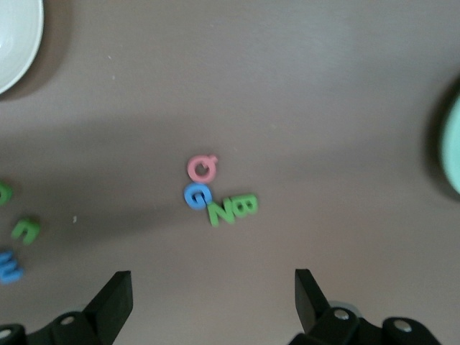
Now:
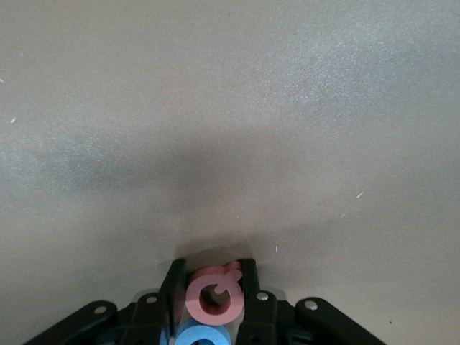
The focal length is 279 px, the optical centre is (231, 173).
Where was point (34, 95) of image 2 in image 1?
[126, 65]
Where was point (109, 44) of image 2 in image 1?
[165, 44]
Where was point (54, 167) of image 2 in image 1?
[132, 100]
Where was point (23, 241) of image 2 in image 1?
[112, 136]
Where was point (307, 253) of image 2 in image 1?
[249, 150]
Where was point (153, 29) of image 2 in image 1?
[187, 40]
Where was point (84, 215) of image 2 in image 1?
[145, 125]
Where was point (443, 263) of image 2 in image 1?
[308, 158]
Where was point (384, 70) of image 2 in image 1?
[286, 69]
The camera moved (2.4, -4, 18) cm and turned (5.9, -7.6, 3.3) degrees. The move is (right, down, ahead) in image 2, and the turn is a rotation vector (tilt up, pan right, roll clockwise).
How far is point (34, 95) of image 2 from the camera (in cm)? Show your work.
Same point in image 1: (126, 65)
Lens distortion: small
Without the rotation = (126, 65) rotated by (-5.9, 7.6, -3.3) degrees = (164, 105)
Shift in x = 164 - 34 = 130 px
Pixels from centre = 164 - 231 = -67 px
Depth = (focal length * move right - pixels from centre * move ahead) / shift = (279 * 2.4 - (-67) * 18) / 130 = (669.6 - (-1206)) / 130 = 1875.6 / 130 = 14.4 cm
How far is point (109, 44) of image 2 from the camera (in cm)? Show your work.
Same point in image 1: (165, 44)
Lens distortion: small
Without the rotation = (165, 44) rotated by (-5.9, 7.6, -3.3) degrees = (199, 83)
Shift in x = 199 - 109 = 90 px
Pixels from centre = 199 - 231 = -32 px
Depth = (focal length * move right - pixels from centre * move ahead) / shift = (279 * 2.4 - (-32) * 18) / 90 = (669.6 - (-576)) / 90 = 1245.6 / 90 = 13.8 cm
